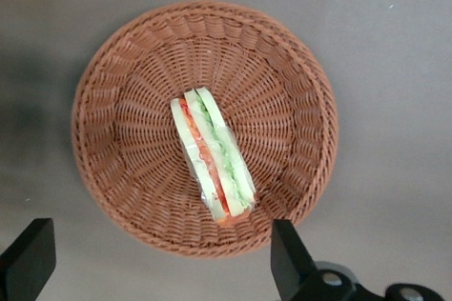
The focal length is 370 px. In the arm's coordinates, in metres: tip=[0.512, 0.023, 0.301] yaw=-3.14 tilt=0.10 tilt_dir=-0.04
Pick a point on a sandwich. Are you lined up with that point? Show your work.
Sandwich: pixel (214, 153)
Where the gripper would land: (202, 117)
Offset right in the image ~ 0.014 m
Offset up in the image ~ -0.031 m
Image right, in the arm's axes = (cos(yaw), sin(yaw)) = (cos(-3.14), sin(-3.14)) = (-1.000, -0.002)
Image up, in the arm's axes = (-sin(yaw), cos(yaw)) = (0.002, -1.000)
Move = offset right * image right + offset up * image up = 0.014 * (-1.000, -0.002) + (-0.031) * (0.002, -1.000) = (-0.014, 0.031) m
Goal = tip + move = (0.512, 0.023) + (-0.014, 0.031) = (0.498, 0.054) m
Length of the move = sqrt((-0.014)**2 + 0.031**2) = 0.034 m
Lined up (within 0.02 m)? 0.034 >= 0.02, so no
